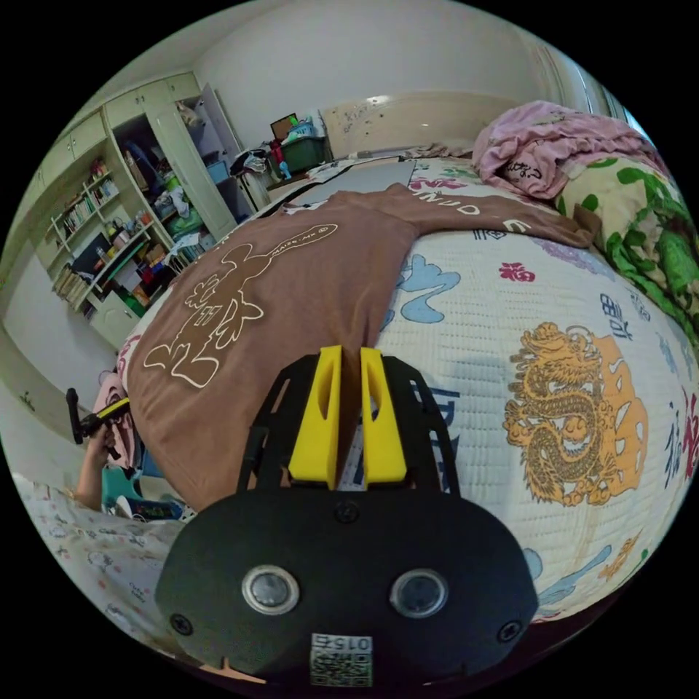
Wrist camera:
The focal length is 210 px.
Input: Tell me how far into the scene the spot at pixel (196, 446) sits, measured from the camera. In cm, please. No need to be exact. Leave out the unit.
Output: 20
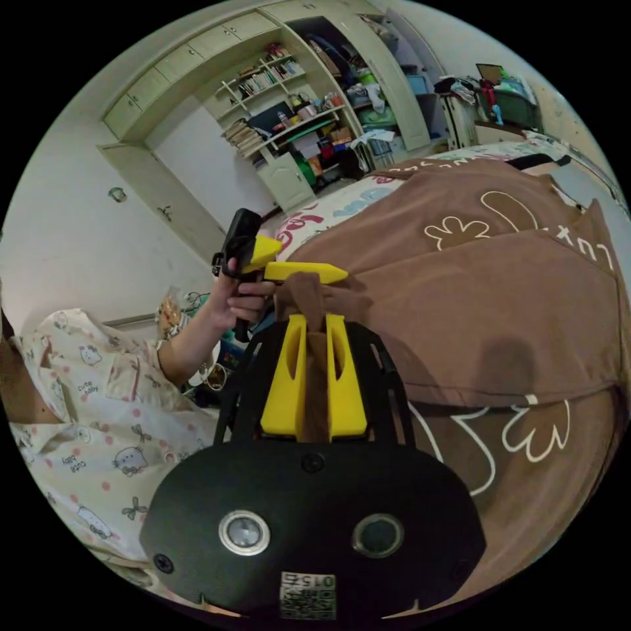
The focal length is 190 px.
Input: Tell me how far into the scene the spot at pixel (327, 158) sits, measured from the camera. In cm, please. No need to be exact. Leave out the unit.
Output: 202
